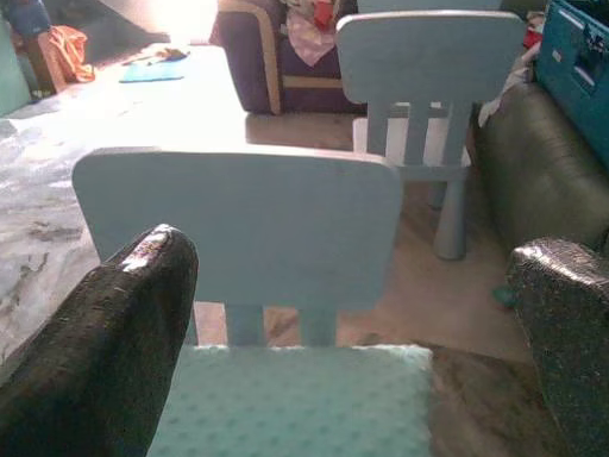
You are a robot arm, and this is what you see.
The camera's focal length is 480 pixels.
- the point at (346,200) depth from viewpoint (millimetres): 524
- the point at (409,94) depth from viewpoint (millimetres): 1056
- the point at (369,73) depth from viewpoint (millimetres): 1027
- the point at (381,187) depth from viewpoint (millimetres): 513
